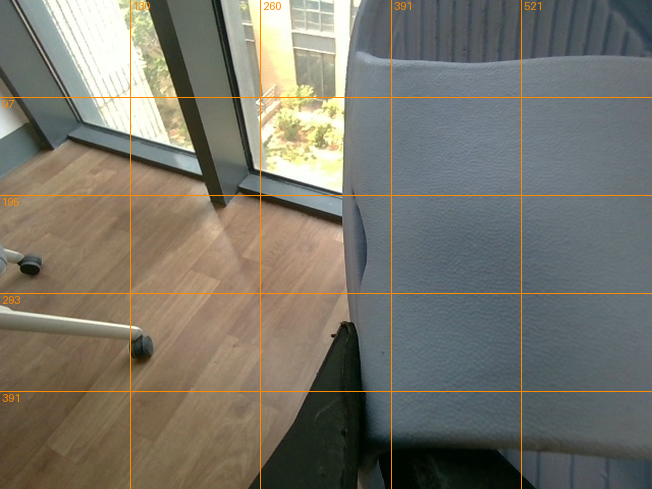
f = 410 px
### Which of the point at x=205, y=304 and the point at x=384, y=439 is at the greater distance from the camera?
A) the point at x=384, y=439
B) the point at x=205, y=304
B)

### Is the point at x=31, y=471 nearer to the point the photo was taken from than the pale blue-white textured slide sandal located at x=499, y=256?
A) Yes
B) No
B)

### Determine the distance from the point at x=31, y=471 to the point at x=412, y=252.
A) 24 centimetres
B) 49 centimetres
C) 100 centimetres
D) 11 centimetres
C)

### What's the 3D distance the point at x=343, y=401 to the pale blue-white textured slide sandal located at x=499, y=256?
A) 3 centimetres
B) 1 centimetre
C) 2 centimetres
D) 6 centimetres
A)

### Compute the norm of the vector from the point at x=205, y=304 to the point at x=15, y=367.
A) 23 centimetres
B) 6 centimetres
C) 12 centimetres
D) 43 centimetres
D)

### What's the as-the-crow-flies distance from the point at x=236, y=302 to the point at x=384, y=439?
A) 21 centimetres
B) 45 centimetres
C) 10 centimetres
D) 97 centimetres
D)

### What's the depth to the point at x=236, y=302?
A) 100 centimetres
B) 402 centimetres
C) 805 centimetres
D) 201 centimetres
A)

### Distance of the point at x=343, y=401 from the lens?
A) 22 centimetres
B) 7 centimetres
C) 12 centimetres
B)

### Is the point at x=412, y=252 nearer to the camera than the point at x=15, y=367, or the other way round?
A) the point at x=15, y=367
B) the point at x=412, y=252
B)

